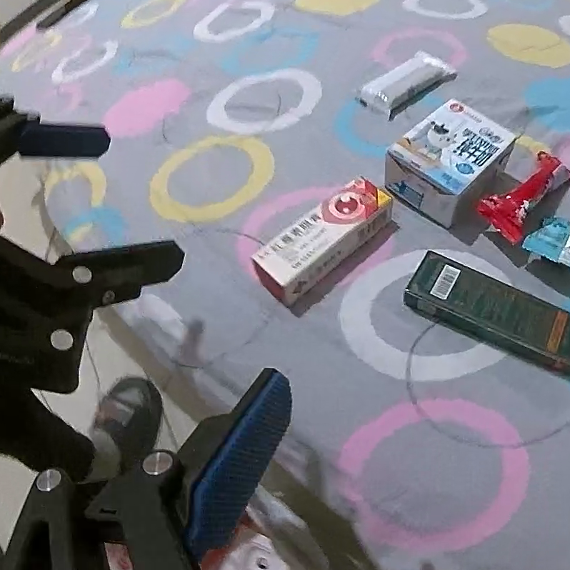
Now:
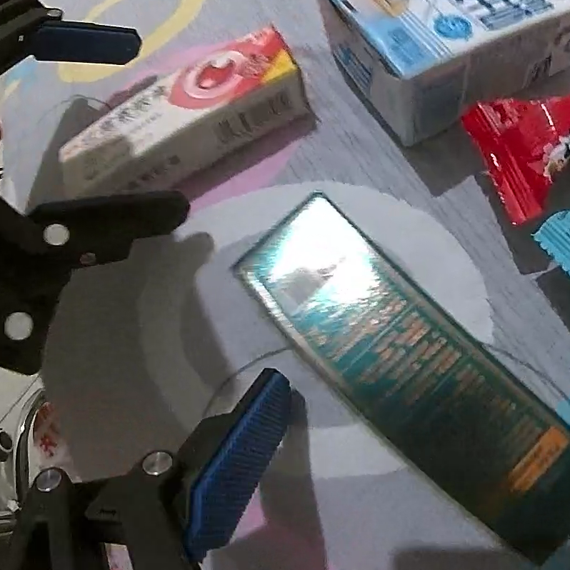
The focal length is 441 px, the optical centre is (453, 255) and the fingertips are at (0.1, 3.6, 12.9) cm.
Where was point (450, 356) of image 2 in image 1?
[511, 296]
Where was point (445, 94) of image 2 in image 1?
[467, 199]
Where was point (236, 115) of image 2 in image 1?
[367, 225]
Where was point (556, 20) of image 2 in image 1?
[501, 154]
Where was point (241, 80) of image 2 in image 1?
[364, 207]
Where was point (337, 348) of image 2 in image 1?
[469, 305]
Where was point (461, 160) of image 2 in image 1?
[472, 228]
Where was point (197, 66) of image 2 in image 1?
[331, 201]
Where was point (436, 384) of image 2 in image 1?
[511, 307]
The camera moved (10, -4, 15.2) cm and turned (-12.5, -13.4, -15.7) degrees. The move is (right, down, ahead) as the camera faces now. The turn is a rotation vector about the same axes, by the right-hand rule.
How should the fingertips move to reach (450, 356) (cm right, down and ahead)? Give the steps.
Same point in image 1: (511, 296)
Lens distortion: small
With the camera's turn undone = (511, 296) rotated by (12.5, 13.4, 15.7) degrees = (619, 230)
Parallax in x = 619 - 450 = 169 px
Pixels from centre = 619 - 453 = 166 px
Depth = (focal length * move right - pixels from centre * move ahead) / parallax = (441 * 10 - 166 * 15.2) / 169 = (4410 - 2523.2) / 169 = 1886.8 / 169 = 11.2 cm
Right of the camera = (x - centre x) * depth / focal length = (450 - 453) * 11.2 / 441 = -0.1 cm
Down from the camera = (y - centre y) * depth / focal length = (356 - 255) * 11.2 / 441 = 2.6 cm
Offset = (right, down, depth) - fingertips = (-0.1, 2.6, 11.2) - (0.1, 3.6, 12.9) = (-0.2, -1.0, -1.7) cm
Between the fingers? maybe
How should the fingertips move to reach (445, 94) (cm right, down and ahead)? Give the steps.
Same point in image 1: (467, 199)
Lens distortion: small
With the camera's turn undone = (467, 199) rotated by (12.5, 13.4, 15.7) degrees = (606, 115)
Parallax in x = 606 - 445 = 161 px
Pixels from centre = 606 - 453 = 153 px
Depth = (focal length * move right - pixels from centre * move ahead) / parallax = (441 * 10 - 153 * 15.2) / 161 = (4410 - 2325.6) / 161 = 2084.4 / 161 = 12.9 cm
Right of the camera: about -0.2 cm
Down from the camera: about -4.9 cm
Offset = (right, down, depth) - fingertips = (-0.2, -4.9, 12.9) - (0.1, 3.6, 12.9) = (-0.3, -8.5, 0.0) cm
Between the fingers? no
